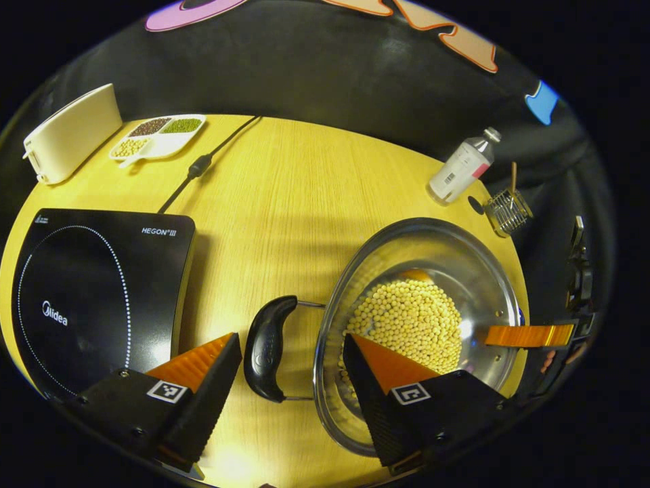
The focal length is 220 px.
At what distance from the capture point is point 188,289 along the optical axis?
6.55 inches

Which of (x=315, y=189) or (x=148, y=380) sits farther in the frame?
(x=315, y=189)

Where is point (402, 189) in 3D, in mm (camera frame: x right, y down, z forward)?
(128, -99, 326)

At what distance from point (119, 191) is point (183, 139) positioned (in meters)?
0.133

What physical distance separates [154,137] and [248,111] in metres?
0.182

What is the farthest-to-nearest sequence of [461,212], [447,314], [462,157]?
[461,212] > [462,157] > [447,314]

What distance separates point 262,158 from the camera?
0.276 m

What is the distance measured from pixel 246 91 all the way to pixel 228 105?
5.1 cm

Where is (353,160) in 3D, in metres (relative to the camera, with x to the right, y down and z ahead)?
(0.050, -0.153, 0.328)

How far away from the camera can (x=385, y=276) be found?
21.7 cm

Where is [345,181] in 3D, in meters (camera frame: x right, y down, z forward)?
(0.031, -0.100, 0.296)

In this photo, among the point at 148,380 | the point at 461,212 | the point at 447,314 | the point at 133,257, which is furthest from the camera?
the point at 461,212

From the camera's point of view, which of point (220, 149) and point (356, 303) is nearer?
point (356, 303)

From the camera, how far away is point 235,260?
0.643ft

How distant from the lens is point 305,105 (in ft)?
1.039

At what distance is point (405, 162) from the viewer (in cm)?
37.5

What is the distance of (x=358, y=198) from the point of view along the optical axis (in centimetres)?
28.6

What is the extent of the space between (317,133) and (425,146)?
24.2cm

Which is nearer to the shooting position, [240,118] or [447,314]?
[447,314]

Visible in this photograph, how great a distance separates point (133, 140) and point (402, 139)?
0.516m

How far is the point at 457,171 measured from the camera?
27.6 centimetres

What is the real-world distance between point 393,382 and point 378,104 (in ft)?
1.411

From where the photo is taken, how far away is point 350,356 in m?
0.131
